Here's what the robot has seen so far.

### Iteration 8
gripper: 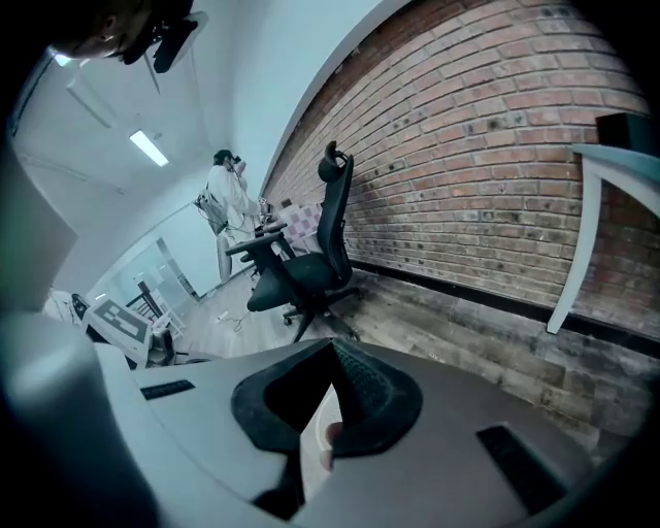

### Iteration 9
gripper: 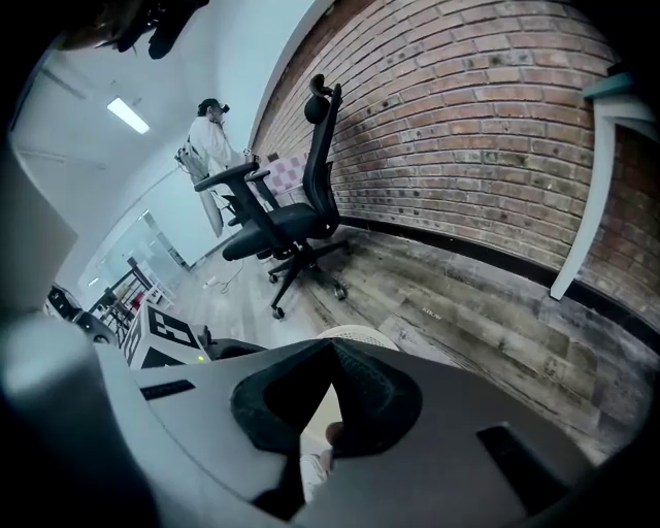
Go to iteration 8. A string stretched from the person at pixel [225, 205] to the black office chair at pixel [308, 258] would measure 84 cm.
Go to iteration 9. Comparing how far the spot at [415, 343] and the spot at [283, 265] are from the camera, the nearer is the spot at [415, 343].
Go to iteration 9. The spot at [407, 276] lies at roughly 74 cm from the camera.
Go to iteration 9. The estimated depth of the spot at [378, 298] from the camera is 72 cm.
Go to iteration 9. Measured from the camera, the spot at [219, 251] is 287 cm away.
